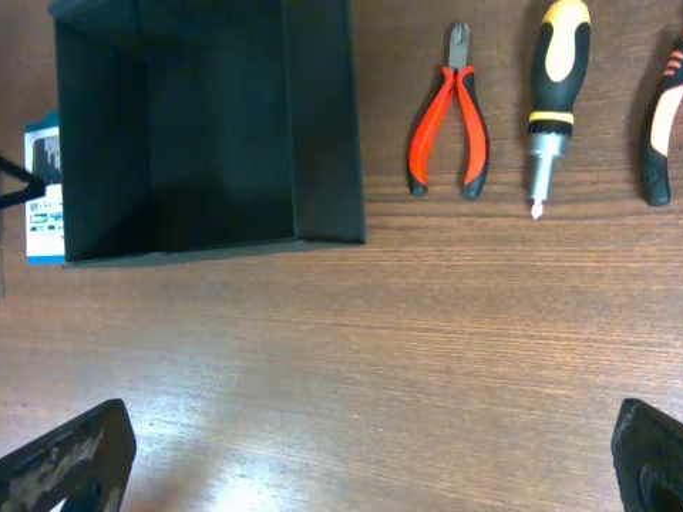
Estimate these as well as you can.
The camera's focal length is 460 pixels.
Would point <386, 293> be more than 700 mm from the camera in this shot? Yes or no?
no
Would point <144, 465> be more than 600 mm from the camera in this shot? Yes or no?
no
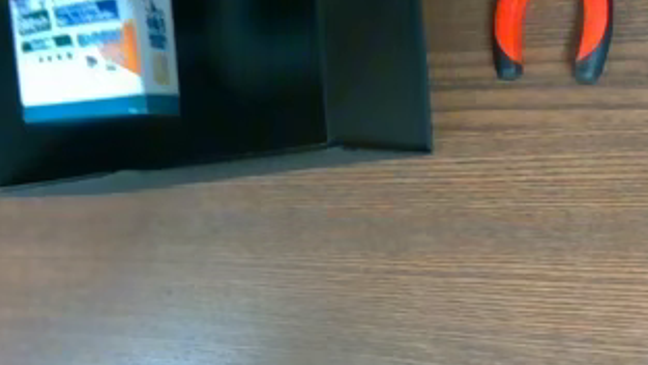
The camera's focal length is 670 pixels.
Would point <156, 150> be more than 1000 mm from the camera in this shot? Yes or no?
no
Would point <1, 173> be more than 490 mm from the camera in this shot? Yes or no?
no
